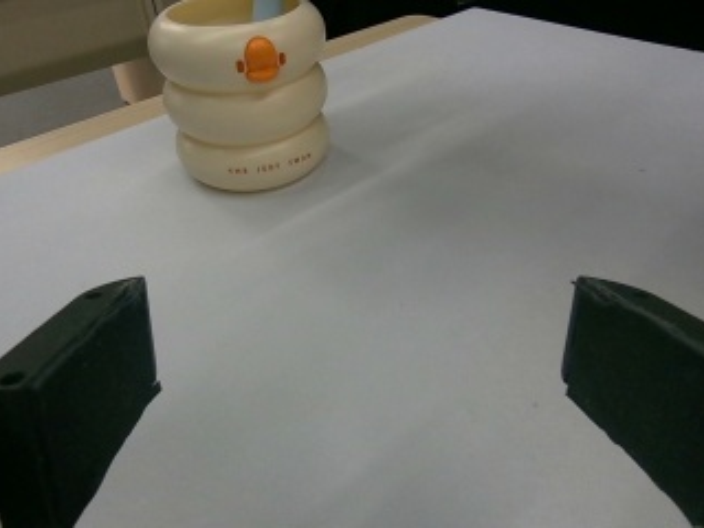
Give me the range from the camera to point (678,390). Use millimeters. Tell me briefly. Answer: The estimated depth of point (678,390) from the camera is 73 millimeters.
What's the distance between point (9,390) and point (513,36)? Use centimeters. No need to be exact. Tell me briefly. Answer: The real-world distance between point (9,390) and point (513,36) is approximately 58 centimeters.
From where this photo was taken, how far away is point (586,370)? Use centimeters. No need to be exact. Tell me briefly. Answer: Relative to the camera, point (586,370) sits at a depth of 9 centimeters.
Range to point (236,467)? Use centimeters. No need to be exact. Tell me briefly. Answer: In camera coordinates, point (236,467) has a depth of 18 centimeters.
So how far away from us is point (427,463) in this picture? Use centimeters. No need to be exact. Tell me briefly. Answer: Point (427,463) is at a depth of 18 centimeters.
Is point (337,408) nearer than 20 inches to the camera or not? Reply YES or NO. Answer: YES
